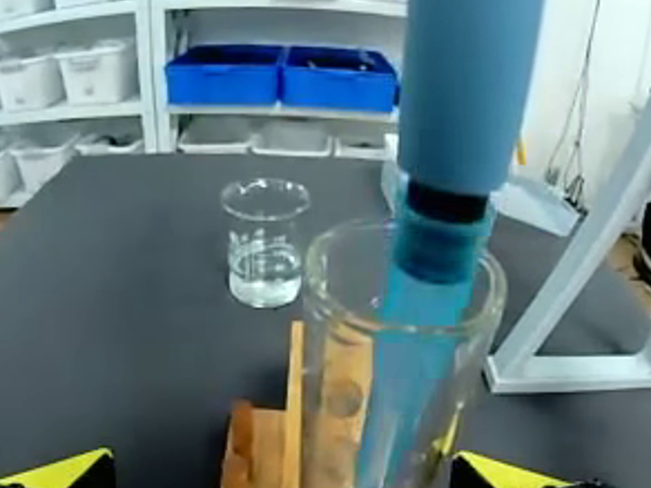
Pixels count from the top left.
- whether the point at (134, 244) is farther from the viewer than the point at (531, 442)
Format: JSON
- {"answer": true}
- I want to know how far the point at (279, 399) is from the camera. (in millimetres) Format: JSON
- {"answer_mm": 285}
- How far do you reckon the point at (134, 244) is from the point at (531, 442), in millimetres? Format: JSON
- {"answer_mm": 380}
- quick q: the point at (368, 3) under 3200 mm from the cam? Format: JSON
- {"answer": true}
